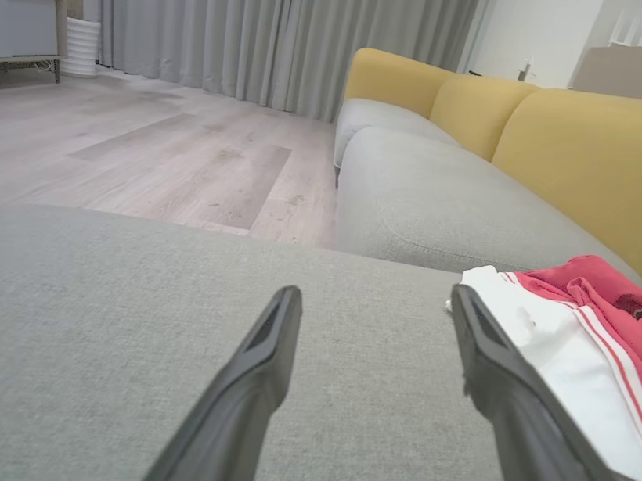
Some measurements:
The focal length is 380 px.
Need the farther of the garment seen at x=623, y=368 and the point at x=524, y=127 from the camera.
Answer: I'd go with the point at x=524, y=127.
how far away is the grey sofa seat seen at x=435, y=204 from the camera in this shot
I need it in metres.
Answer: The grey sofa seat seen at x=435, y=204 sits about 0.703 metres away.
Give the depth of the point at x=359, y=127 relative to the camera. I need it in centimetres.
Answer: Close to 170.3 centimetres.
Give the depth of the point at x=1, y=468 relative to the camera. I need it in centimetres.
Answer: 16.0 centimetres.
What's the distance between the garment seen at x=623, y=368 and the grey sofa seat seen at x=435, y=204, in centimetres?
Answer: Close to 48.9 centimetres.
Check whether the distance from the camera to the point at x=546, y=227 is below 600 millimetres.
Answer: nope
